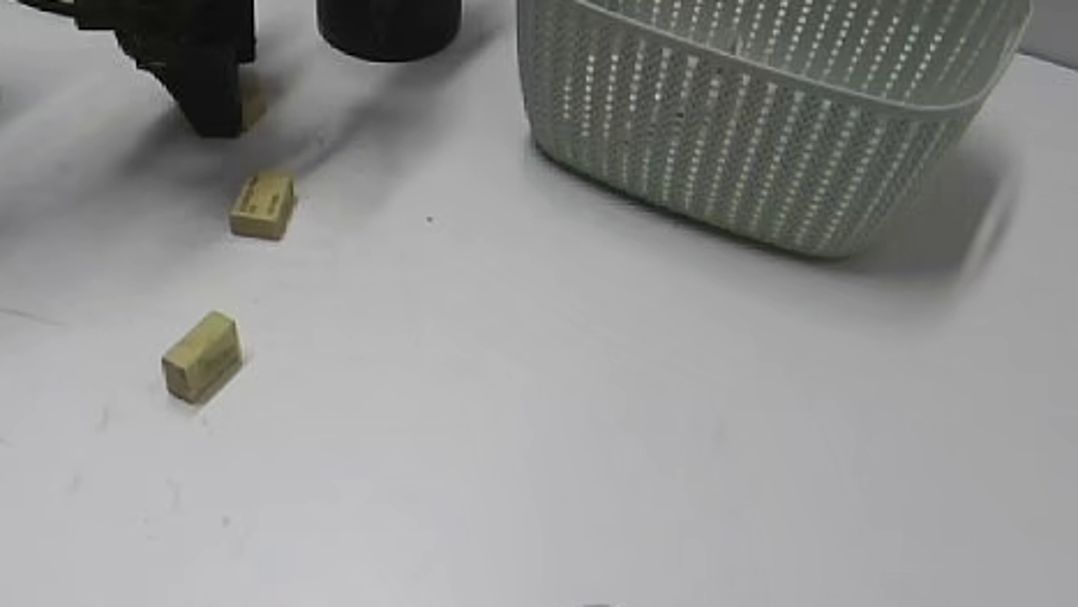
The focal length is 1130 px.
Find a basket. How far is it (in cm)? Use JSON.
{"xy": [769, 95], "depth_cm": 44.8}
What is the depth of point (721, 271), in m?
0.503
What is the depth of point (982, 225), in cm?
52.8
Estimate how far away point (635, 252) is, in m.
0.508
